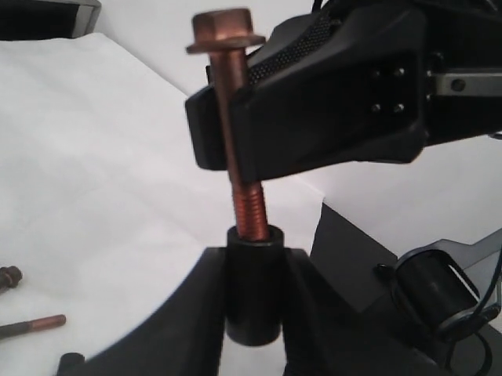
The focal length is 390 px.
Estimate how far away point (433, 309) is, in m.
0.399
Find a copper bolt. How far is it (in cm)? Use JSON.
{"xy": [223, 33], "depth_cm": 8.6}
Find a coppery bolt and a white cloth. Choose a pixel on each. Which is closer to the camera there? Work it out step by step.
Coppery bolt: at (11, 274), depth ≈ 31.9 cm
White cloth: at (110, 211), depth ≈ 44.2 cm
Compare the depths: 31.9 < 44.2
Closer to the camera: coppery bolt
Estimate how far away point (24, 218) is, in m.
0.377
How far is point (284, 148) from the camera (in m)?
0.111
